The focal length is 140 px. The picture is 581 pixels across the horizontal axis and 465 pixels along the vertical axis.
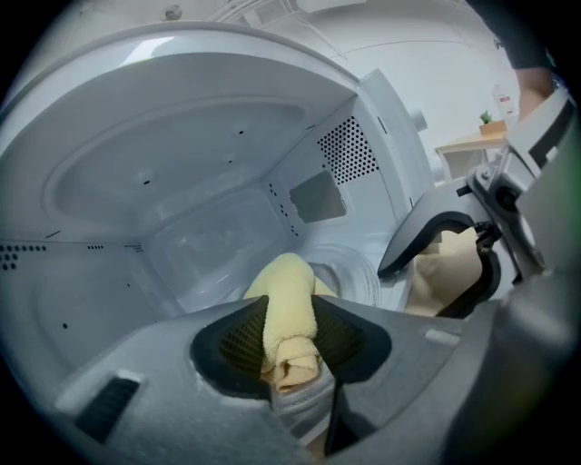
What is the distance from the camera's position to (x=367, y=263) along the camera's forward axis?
14.4cm

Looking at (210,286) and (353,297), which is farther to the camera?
(210,286)

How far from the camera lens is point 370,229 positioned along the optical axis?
0.541 feet

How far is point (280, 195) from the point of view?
27.5 centimetres

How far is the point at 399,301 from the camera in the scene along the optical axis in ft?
0.293

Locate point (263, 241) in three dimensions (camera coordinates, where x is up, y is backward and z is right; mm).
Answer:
(-23, -313, -62)

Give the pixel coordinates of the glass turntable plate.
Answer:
(355, 273)

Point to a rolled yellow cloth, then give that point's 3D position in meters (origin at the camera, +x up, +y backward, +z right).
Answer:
[289, 305], at (-0.049, -0.084, -0.001)

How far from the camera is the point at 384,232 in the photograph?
0.152 m

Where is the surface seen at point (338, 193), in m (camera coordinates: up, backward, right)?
(0.050, -0.176, 0.064)

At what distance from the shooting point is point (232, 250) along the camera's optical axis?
0.903 ft

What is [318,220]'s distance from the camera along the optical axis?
231 mm

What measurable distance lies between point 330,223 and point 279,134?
14.7 centimetres

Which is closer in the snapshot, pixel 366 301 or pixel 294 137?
pixel 366 301

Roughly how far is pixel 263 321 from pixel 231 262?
214 mm

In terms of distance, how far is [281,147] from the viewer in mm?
181

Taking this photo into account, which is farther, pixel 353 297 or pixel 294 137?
pixel 294 137

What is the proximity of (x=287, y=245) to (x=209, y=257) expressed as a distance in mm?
173
